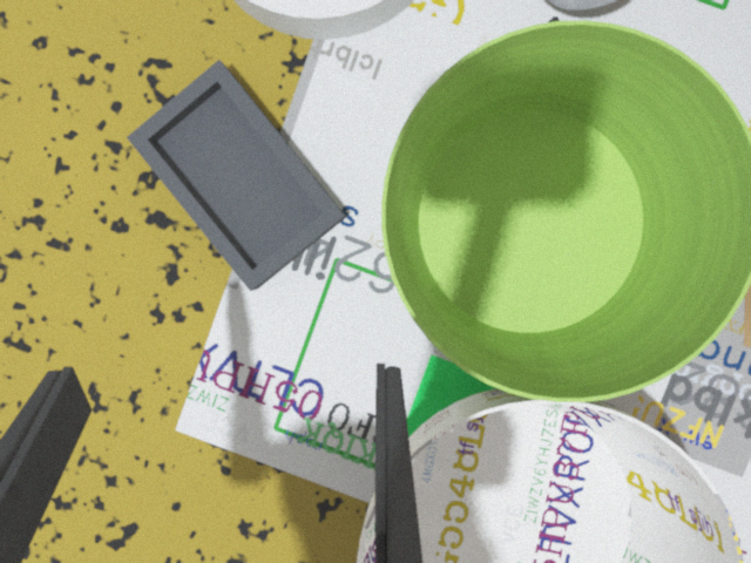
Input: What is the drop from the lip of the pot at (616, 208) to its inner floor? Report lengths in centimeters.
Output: 6.1 cm
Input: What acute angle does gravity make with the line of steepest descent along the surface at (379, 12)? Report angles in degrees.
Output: 0°
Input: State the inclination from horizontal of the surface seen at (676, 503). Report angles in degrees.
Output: 74°
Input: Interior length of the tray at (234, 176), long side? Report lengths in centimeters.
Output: 6.5 cm
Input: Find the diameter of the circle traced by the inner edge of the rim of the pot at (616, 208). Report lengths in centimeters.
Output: 11.3 cm
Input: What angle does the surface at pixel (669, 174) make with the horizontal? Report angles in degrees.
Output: 76°
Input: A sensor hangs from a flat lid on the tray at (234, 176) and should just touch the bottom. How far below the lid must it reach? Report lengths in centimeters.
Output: 0.8 cm
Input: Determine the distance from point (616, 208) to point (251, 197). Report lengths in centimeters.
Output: 14.6 cm
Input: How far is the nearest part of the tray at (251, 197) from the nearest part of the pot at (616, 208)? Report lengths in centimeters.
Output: 2.4 cm
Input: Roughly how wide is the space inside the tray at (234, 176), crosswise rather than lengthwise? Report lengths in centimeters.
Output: 3.6 cm
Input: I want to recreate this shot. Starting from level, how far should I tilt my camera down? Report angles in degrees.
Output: 86°
